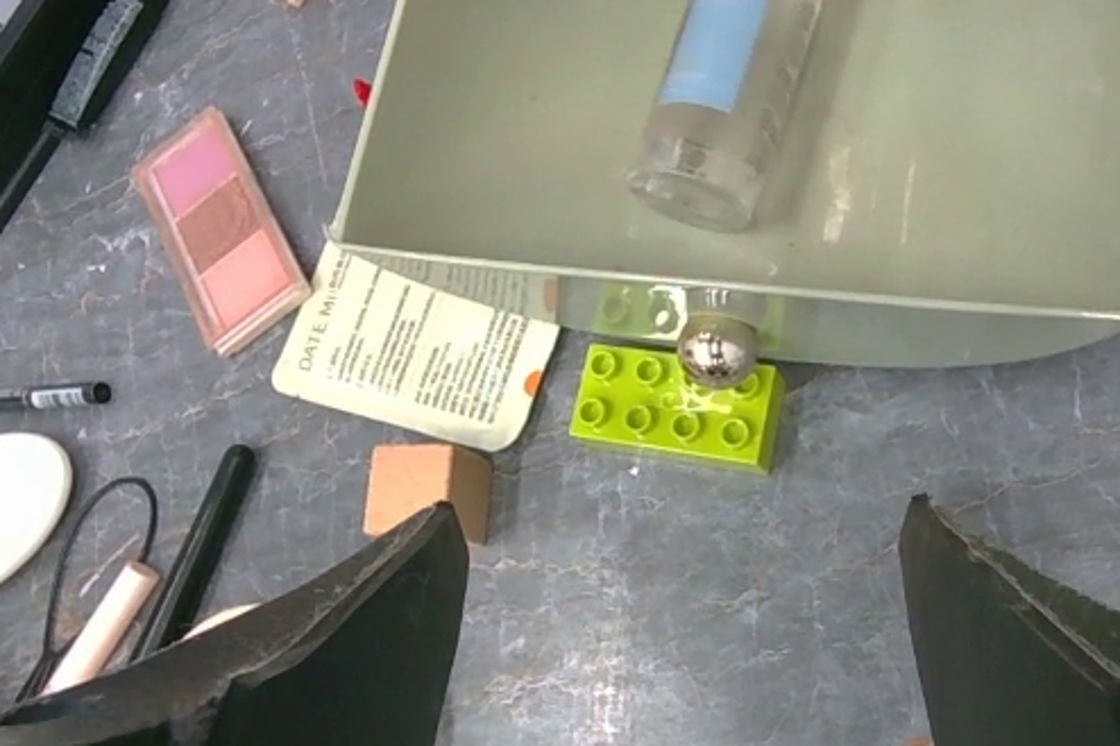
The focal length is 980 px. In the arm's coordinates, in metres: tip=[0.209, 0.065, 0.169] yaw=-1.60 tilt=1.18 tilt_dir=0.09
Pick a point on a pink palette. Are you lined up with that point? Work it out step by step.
Pink palette: at (245, 286)
Where the gripper would land if lowered straight down: (834, 611)
Error right in the picture ~ -0.225 m
Error up in the picture ~ 0.130 m
Picture right, in the arm's axes = (cos(yaw), sin(yaw)) = (cos(-1.60), sin(-1.60)) = (-0.029, -1.000)
Picture up, in the arm's axes = (-sin(yaw), cos(yaw)) = (1.000, -0.029)
Move = error right * picture right + error up * picture up = -0.225 * (-0.029, -1.000) + 0.130 * (1.000, -0.029) = (0.137, 0.221) m
Goal = tip + move = (0.209, 0.065) + (0.137, 0.221) = (0.346, 0.286) m
Length of the move = sqrt(0.137**2 + 0.221**2) = 0.260 m
Lined up (within 0.02 m)? 0.260 >= 0.02, so no
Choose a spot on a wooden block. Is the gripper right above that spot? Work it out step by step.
Wooden block: at (425, 475)
Where the gripper would land if lowered straight down: (834, 611)
Error right in the picture ~ -0.126 m
Error up in the picture ~ 0.044 m
Picture right, in the arm's axes = (cos(yaw), sin(yaw)) = (cos(-1.60), sin(-1.60)) = (-0.029, -1.000)
Picture up, in the arm's axes = (-sin(yaw), cos(yaw)) = (1.000, -0.029)
Move = error right * picture right + error up * picture up = -0.126 * (-0.029, -1.000) + 0.044 * (1.000, -0.029) = (0.048, 0.125) m
Goal = tip + move = (0.209, 0.065) + (0.048, 0.125) = (0.257, 0.190) m
Length of the move = sqrt(0.048**2 + 0.125**2) = 0.134 m
Lined up (within 0.02 m)? 0.134 >= 0.02, so no
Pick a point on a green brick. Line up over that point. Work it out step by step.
Green brick: at (651, 413)
Where the gripper would land if lowered straight down: (834, 611)
Error right in the picture ~ -0.052 m
Error up in the picture ~ 0.062 m
Picture right, in the arm's axes = (cos(yaw), sin(yaw)) = (cos(-1.60), sin(-1.60)) = (-0.029, -1.000)
Picture up, in the arm's axes = (-sin(yaw), cos(yaw)) = (1.000, -0.029)
Move = error right * picture right + error up * picture up = -0.052 * (-0.029, -1.000) + 0.062 * (1.000, -0.029) = (0.064, 0.050) m
Goal = tip + move = (0.209, 0.065) + (0.064, 0.050) = (0.273, 0.115) m
Length of the move = sqrt(0.064**2 + 0.050**2) = 0.081 m
Lined up to begin with (within 0.02 m)? 0.081 >= 0.02, so no
